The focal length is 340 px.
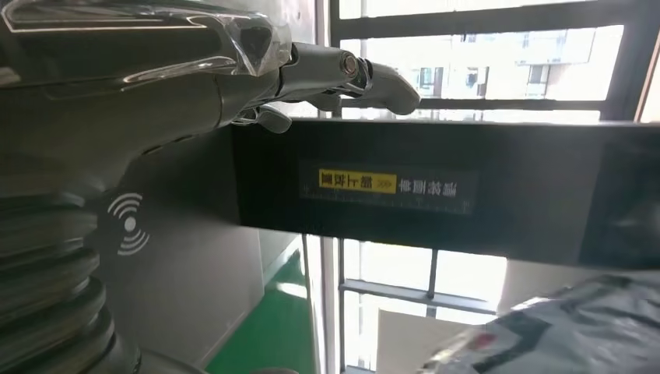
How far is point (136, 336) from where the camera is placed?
28.0cm

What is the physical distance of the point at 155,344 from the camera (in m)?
0.301

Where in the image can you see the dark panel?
[467,188]

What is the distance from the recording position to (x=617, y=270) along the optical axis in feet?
0.948
